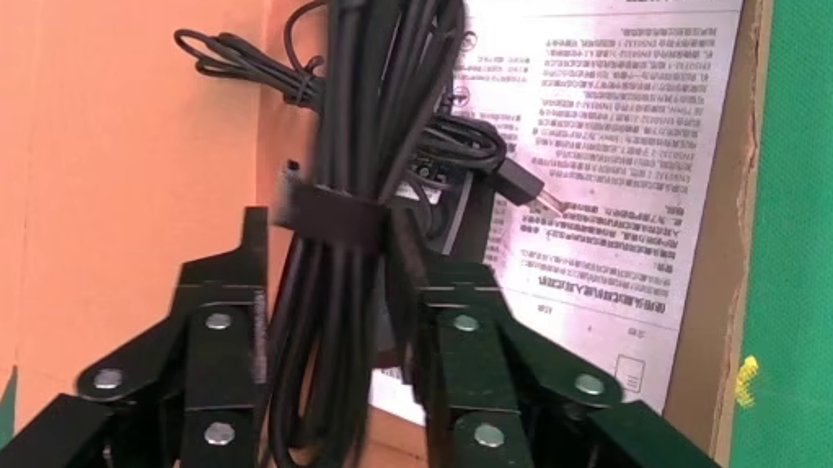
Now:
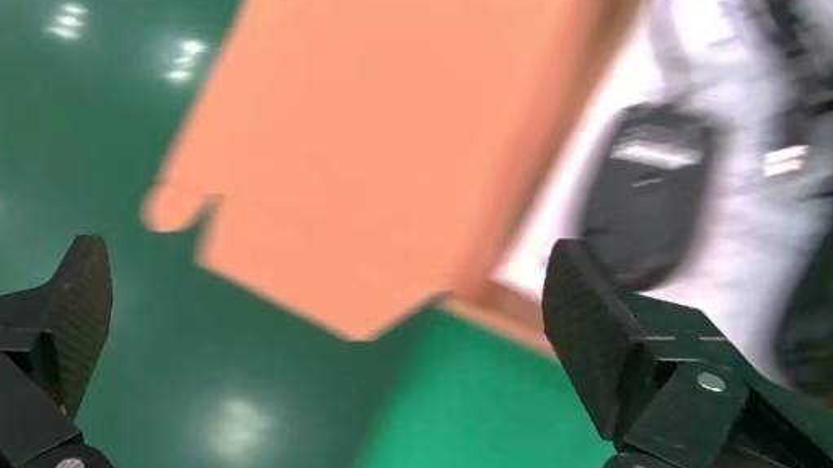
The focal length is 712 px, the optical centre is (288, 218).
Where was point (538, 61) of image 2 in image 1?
[254, 141]
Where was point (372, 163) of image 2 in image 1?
[132, 307]
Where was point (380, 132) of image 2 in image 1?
[131, 266]
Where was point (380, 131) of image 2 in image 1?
[131, 264]
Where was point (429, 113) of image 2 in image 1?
[168, 232]
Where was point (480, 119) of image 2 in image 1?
[216, 230]
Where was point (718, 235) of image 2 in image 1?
[525, 298]
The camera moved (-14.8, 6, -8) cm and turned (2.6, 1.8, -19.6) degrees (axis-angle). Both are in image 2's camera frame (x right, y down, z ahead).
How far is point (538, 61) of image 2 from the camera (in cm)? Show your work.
In image 1: (254, 141)
Lens distortion: small
Without the rotation = (254, 141) rotated by (-2.6, -1.8, 19.6) degrees = (254, 162)
Shift in x = 254 − 538 = -284 px
Pixels from centre = 254 − 288 = -34 px
Depth = (focal length × move right − pixels from centre × move ahead) ÷ shift = (712 × (-14.8) − (-34) × (-8)) ÷ (-284) = (-10537.6 − 272) ÷ (-284) = -10809.6 ÷ (-284) = 38.1 cm
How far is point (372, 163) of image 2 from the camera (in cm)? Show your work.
In image 1: (132, 307)
Lens distortion: small
Without the rotation = (132, 307) rotated by (-2.6, -1.8, 19.6) degrees = (81, 278)
Shift in x = 81 − 372 = -291 px
Pixels from centre = 81 − 288 = -207 px
Depth = (focal length × move right − pixels from centre × move ahead) ÷ shift = (712 × (-14.8) − (-207) × (-8)) ÷ (-291) = (-10537.6 − 1656) ÷ (-291) = -12193.6 ÷ (-291) = 41.9 cm
